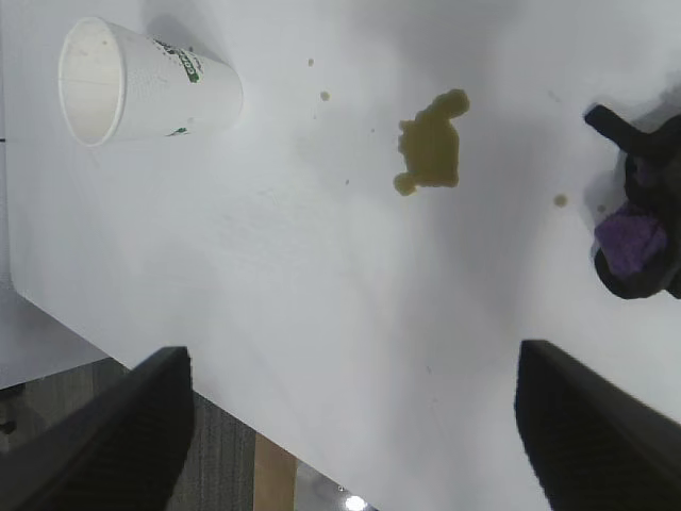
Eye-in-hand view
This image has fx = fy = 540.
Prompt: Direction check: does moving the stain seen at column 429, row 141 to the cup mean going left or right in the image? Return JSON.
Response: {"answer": "left"}

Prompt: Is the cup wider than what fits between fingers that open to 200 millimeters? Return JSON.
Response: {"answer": false}

